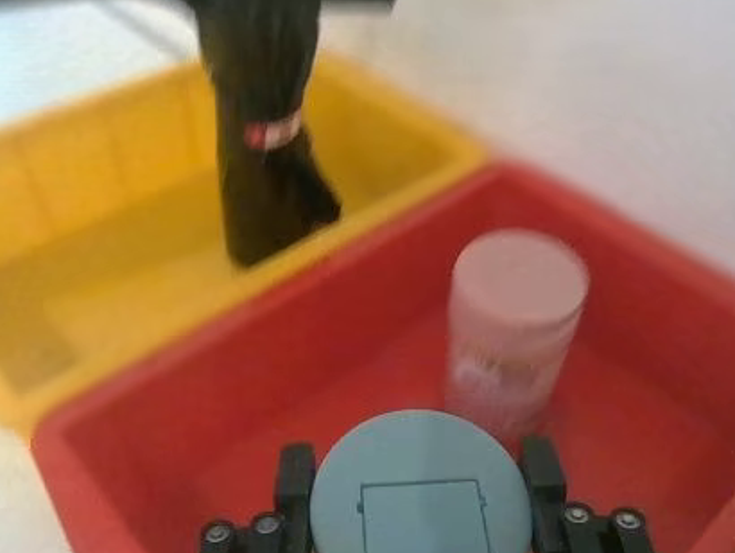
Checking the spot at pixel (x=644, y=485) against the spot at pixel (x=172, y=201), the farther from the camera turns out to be the spot at pixel (x=172, y=201).
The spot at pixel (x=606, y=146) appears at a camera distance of 313mm.
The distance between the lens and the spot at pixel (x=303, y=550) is 142mm.
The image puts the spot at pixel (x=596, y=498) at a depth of 284mm.
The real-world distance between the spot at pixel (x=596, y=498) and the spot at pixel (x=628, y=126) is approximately 157mm.
